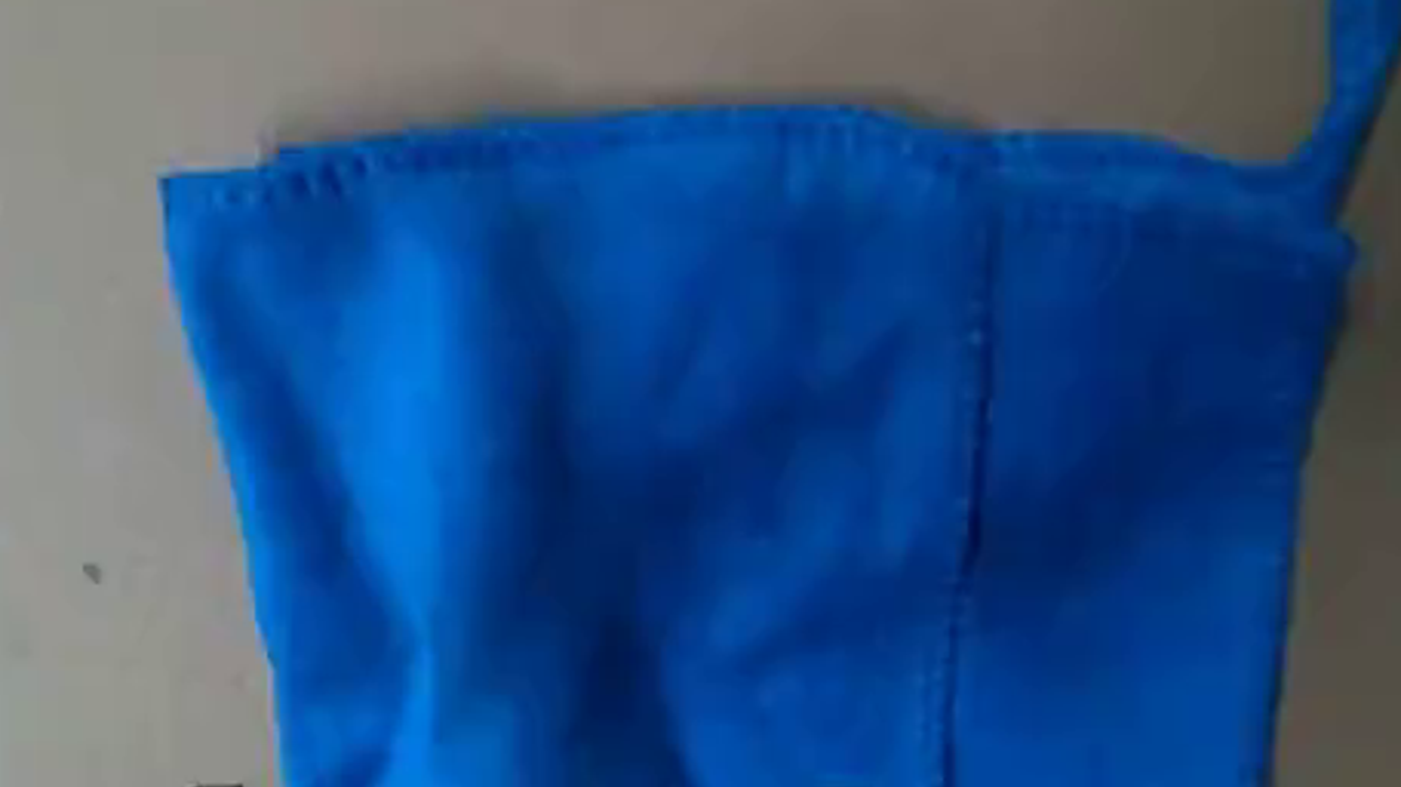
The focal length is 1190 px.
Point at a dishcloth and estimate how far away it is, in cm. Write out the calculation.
Location: (754, 554)
Edge pixels: (244, 521), (1309, 426)
Span in the image = √((1309 - 244)² + (521 - 426)²) = 1069 px
Physical span ≈ 16.7 cm
Depth = focal length · physical span / span in the image = 1190 · 16.7 / 1069 = 18.6 cm
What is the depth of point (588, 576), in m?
0.18
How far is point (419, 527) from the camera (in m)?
0.18
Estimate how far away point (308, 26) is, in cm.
17.5
